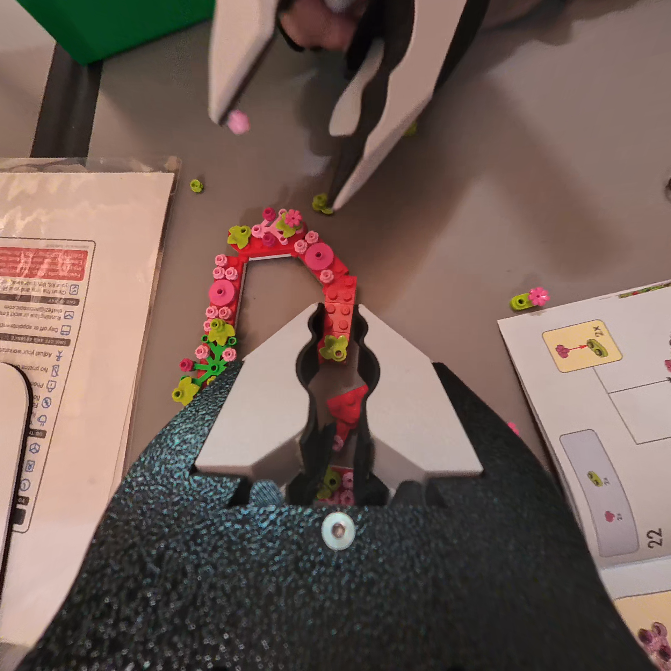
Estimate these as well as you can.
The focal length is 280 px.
Relative to the camera, is the spot at pixel (183,419) farther off than the spot at pixel (445,345)?
a. Yes
b. No
b
I'd like the distance from the camera to the spot at pixel (170,42).
a. 0.082 m
b. 0.219 m
c. 0.134 m
d. 0.358 m
b
Seen from the camera, which is farther off, the spot at pixel (160,113) or the spot at pixel (363,26)?
a. the spot at pixel (363,26)
b. the spot at pixel (160,113)
b
